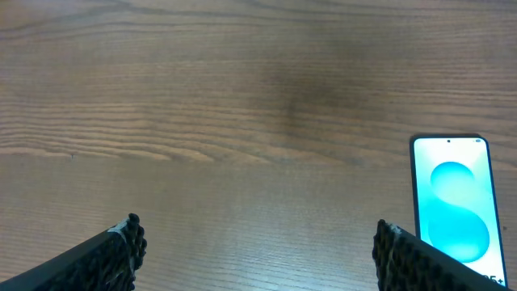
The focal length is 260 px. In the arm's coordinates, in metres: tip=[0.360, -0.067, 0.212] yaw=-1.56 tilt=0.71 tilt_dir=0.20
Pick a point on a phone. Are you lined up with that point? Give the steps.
Phone: at (456, 221)
Going straight down, the gripper lands at: (288, 218)
Error right in the image ≈ 0.175 m
Error up in the image ≈ 0.000 m
Image right, in the arm's axes = (cos(yaw), sin(yaw)) = (cos(-1.56), sin(-1.56)) = (0.011, -1.000)
Image up, in the arm's axes = (-sin(yaw), cos(yaw)) = (1.000, 0.011)
Move = error right × image right + error up × image up = 0.175 × (0.011, -1.000) + 0.000 × (1.000, 0.011) = (0.002, -0.175) m
Target = tip + move = (0.360, -0.067) + (0.002, -0.175) = (0.362, -0.242) m
Distance to move = √(0.002² + (-0.175)²) = 0.175 m
Lined up (within 0.02 m)? 0.175 ≥ 0.02, so no
